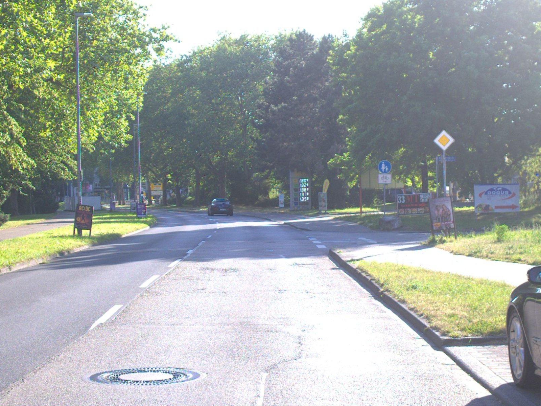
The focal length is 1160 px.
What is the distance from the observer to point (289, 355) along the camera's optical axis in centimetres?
1129

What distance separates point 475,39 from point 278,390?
154ft

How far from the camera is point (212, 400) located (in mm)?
8720

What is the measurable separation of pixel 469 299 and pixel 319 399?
7256 millimetres

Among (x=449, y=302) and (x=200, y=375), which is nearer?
(x=200, y=375)

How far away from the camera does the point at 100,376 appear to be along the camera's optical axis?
32.6 ft

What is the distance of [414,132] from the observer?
5545cm

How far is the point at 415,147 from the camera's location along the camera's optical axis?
5896 centimetres

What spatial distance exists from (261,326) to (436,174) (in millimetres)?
56950

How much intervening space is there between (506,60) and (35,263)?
1272 inches

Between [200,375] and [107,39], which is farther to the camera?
[107,39]

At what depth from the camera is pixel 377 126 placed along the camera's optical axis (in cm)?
6032

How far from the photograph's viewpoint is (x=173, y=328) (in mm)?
13525

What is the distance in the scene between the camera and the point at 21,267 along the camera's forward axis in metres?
26.6

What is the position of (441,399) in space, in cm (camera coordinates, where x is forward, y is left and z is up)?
(881, -130, -148)

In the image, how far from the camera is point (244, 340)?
1253 cm

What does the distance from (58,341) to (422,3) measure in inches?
1830

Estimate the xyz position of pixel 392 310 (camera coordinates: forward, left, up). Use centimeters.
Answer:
(1598, -168, -147)

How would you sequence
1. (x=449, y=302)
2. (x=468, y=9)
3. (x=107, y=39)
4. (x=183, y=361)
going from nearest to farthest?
(x=183, y=361) → (x=449, y=302) → (x=468, y=9) → (x=107, y=39)

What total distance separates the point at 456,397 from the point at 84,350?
167 inches

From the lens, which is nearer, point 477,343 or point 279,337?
point 477,343

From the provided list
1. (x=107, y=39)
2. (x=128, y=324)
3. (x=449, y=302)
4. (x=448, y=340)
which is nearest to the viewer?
(x=448, y=340)

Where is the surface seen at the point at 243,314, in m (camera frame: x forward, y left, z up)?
(15.02, 0.34, -1.44)
